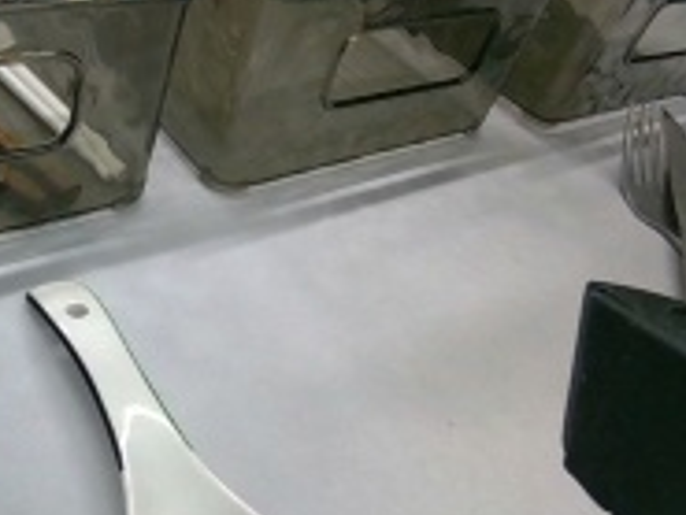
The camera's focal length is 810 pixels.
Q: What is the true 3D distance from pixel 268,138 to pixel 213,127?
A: 2.0 cm.
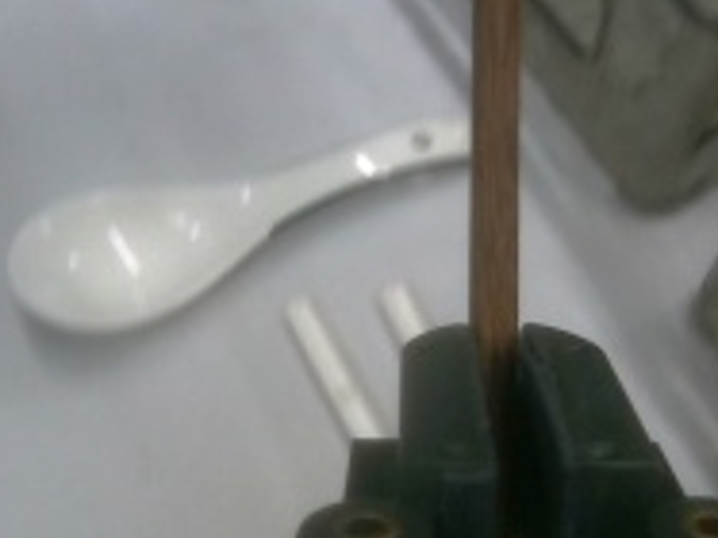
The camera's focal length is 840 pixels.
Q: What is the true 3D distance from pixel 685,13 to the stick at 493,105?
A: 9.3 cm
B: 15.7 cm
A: A
